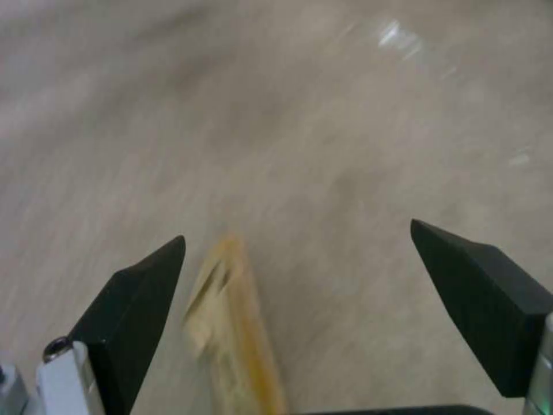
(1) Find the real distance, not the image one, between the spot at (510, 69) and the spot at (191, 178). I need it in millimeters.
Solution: 599 millimeters
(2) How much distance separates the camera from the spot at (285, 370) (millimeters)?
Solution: 274 millimeters
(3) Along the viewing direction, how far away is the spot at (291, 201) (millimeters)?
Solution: 368 millimeters
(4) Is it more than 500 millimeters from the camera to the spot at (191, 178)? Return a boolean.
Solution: False
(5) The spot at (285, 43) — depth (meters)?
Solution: 0.530 meters
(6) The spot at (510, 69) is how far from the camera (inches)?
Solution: 20.8 inches
